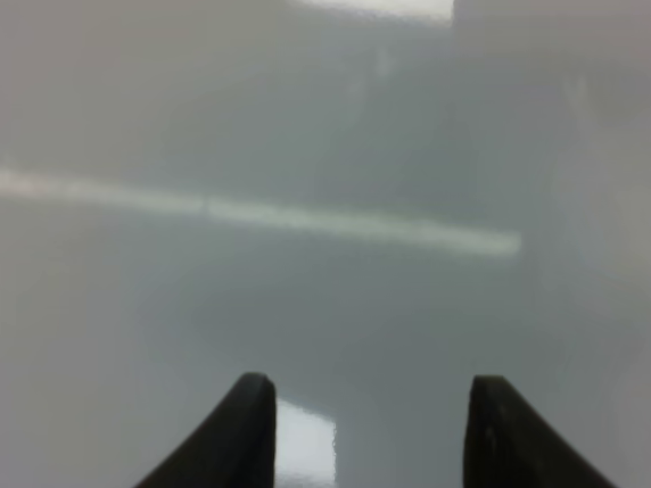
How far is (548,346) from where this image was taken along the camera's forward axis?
0.259 metres

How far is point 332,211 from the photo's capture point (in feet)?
0.853

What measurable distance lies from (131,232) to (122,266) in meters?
0.014

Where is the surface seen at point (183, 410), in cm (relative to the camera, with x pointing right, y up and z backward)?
(-5.5, -6.5, -27.1)

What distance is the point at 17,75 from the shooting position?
0.264 m

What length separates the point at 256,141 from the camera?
26.0 cm

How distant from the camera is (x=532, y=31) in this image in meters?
0.251

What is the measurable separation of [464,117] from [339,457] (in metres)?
0.138

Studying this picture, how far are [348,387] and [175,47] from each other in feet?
0.471

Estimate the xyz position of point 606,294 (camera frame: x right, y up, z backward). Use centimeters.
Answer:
(10.4, -1.8, -25.6)

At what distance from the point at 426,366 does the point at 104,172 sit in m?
0.143

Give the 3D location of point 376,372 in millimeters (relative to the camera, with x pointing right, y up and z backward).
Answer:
(19, -49, -264)

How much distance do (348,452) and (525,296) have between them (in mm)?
90

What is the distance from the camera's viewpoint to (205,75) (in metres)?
0.259

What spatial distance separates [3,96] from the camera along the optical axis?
0.869 ft

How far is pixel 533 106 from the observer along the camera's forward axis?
0.252 m

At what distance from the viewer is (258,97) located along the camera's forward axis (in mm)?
258

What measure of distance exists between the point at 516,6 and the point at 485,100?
0.115 feet
